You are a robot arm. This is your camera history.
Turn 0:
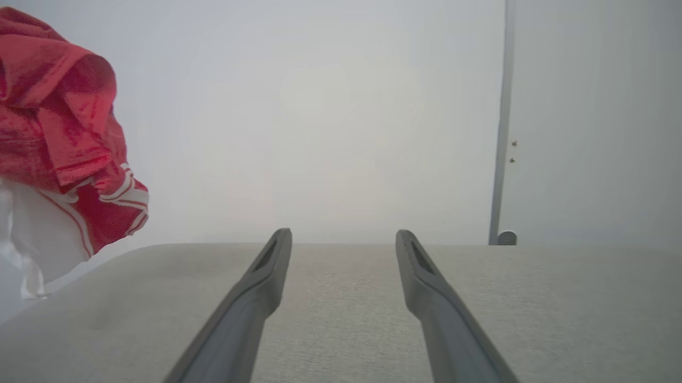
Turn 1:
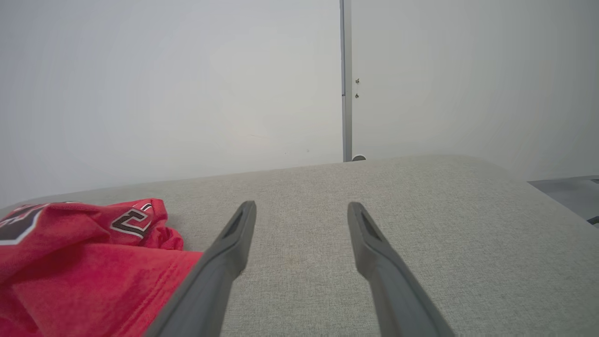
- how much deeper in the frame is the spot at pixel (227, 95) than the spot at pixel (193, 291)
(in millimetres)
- 515 mm
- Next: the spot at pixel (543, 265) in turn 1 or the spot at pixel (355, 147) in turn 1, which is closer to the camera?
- the spot at pixel (543, 265) in turn 1
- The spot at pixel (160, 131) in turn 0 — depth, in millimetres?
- 669 mm
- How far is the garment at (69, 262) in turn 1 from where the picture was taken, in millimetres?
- 153 mm
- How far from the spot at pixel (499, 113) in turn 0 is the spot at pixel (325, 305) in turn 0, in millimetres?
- 529 mm
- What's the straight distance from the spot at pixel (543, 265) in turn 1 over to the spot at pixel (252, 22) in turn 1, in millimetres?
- 624 mm
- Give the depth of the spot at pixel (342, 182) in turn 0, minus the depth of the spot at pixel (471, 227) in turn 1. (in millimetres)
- 379 mm
